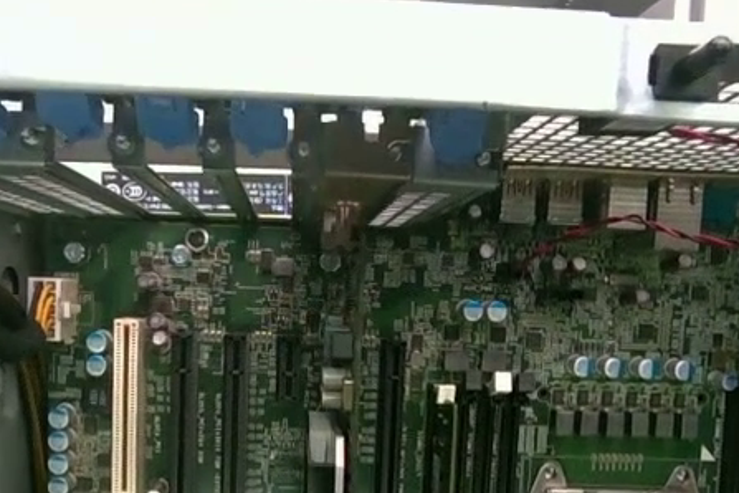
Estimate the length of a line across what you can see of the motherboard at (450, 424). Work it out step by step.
Actual size ≈ 27.4 cm
Opposite edges: (50, 406), (727, 437)
Size in pixels = sqrt((727 - 50)^2 + (437 - 406)^2) = 678 px
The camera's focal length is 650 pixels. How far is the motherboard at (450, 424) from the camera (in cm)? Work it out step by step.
Distance = focal length * actual size / size in pixels = 650 * 27.4 / 678 = 26.3 cm
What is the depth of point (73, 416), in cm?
25.5
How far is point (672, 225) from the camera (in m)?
0.230
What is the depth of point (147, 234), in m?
0.255
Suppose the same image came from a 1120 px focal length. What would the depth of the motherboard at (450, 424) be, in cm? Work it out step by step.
Distance = focal length * actual size / size in pixels = 1120 * 27.4 / 678 = 45.3 cm
